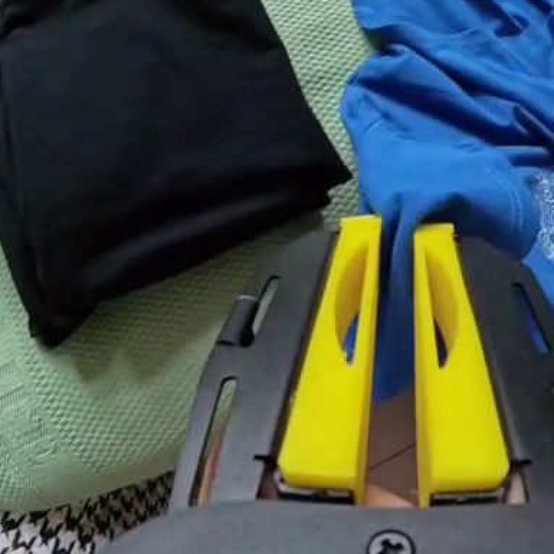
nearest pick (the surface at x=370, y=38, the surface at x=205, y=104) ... surface at x=205, y=104
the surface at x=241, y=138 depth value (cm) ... 27.1
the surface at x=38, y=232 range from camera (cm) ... 24.3
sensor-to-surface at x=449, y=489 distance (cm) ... 6.1
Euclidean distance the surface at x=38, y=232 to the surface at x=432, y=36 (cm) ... 34.7
